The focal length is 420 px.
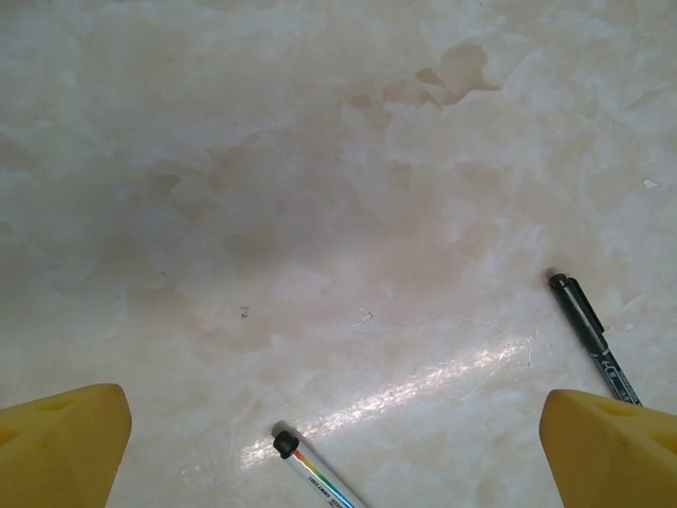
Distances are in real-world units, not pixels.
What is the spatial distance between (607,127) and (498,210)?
8.1 centimetres

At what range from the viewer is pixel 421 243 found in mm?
204

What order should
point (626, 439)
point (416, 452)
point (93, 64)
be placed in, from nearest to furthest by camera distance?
point (626, 439) < point (93, 64) < point (416, 452)

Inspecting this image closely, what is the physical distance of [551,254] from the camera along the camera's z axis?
0.219m

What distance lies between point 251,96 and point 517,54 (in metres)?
0.138

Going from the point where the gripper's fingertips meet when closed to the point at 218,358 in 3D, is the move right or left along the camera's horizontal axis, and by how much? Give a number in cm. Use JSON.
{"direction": "left", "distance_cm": 5.1}

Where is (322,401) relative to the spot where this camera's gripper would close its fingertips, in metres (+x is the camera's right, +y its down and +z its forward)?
(-0.005, 0.034, 0.102)

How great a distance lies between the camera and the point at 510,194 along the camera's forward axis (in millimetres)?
213

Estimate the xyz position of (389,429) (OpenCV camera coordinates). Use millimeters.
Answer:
(29, 84, 203)

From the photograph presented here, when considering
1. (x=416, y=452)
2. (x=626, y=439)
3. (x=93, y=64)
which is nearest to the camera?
(x=626, y=439)

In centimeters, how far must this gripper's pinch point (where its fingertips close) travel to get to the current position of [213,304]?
10.7

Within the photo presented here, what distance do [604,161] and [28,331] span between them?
29.1 cm

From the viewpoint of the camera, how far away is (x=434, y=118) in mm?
203

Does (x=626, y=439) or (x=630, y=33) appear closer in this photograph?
(x=626, y=439)

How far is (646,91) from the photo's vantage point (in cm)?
22.8

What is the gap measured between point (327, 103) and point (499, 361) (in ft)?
0.509

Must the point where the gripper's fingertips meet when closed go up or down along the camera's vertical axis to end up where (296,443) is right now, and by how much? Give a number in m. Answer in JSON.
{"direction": "down", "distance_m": 0.050}

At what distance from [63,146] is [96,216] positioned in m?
0.031

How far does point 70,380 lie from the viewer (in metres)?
0.174

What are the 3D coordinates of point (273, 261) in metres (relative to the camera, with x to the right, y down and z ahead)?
(-0.026, 0.002, 0.190)

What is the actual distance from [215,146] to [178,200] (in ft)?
0.094

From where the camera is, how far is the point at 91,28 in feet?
0.563

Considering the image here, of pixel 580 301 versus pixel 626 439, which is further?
pixel 580 301

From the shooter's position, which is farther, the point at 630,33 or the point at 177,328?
the point at 630,33

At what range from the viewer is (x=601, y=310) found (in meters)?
0.226

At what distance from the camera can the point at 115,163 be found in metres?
0.175

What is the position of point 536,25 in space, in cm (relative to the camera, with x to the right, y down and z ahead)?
(10.6, -12.0, 21.3)
